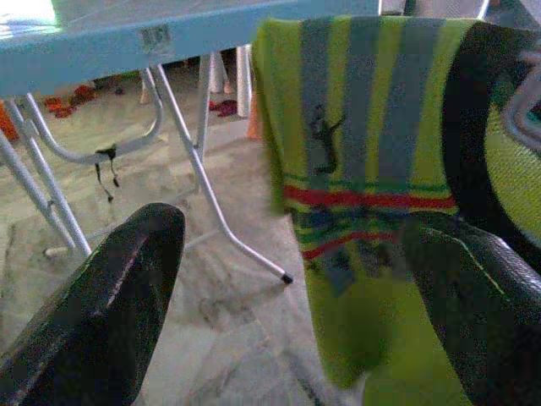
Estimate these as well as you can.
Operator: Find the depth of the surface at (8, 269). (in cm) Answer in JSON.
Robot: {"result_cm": 107.7}
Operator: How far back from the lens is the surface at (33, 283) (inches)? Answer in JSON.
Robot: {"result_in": 40.6}
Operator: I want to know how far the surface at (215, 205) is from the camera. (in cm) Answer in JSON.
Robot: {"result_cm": 97.3}
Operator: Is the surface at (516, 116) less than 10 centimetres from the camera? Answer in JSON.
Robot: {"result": false}
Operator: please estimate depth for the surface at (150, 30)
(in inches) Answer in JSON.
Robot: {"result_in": 13.5}
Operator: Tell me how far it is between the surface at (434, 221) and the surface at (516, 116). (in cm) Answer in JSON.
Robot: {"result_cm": 10.3}
